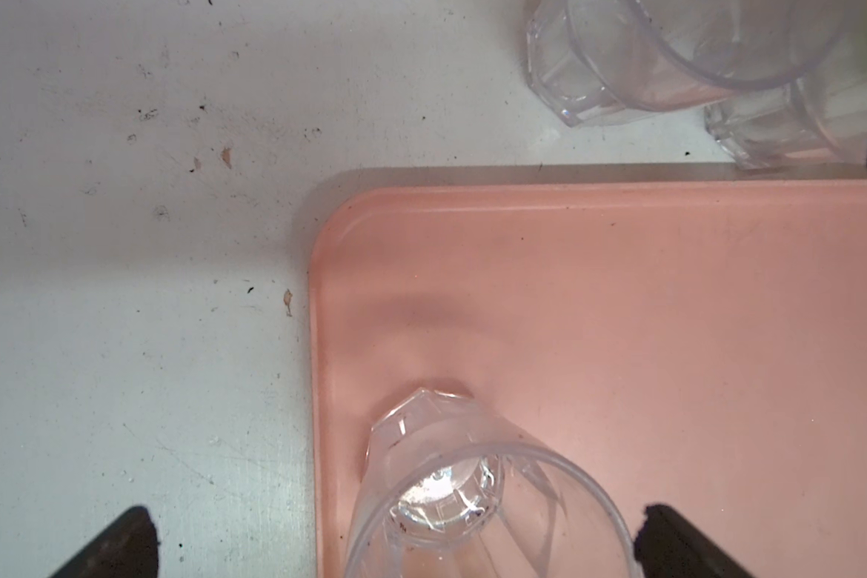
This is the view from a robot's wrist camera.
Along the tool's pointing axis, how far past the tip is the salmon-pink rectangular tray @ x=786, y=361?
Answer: Roughly 0.133 metres.
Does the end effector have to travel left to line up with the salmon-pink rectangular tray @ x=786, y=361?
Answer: Nope.
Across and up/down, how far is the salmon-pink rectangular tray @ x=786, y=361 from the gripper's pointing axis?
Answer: 0.193 metres right / 0.065 metres down.
